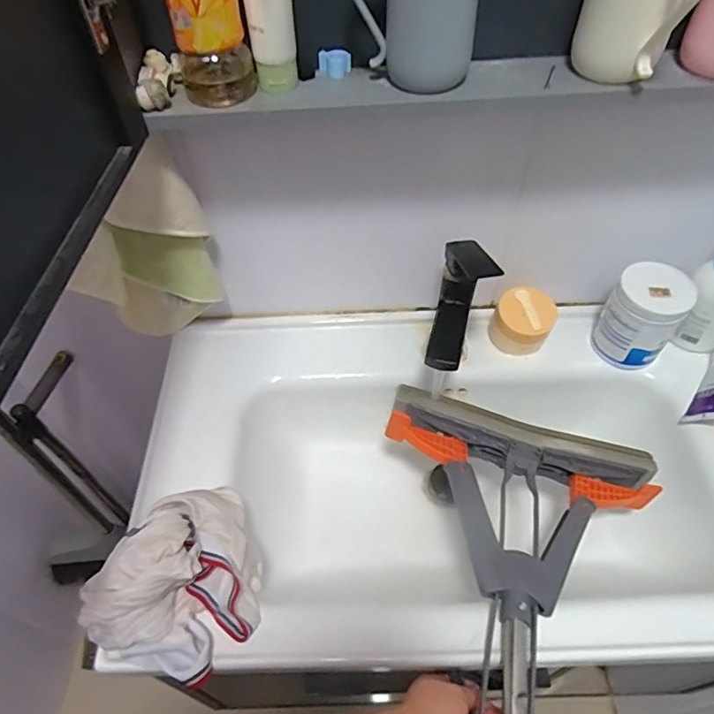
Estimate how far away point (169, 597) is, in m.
0.483
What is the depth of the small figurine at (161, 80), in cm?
47.6
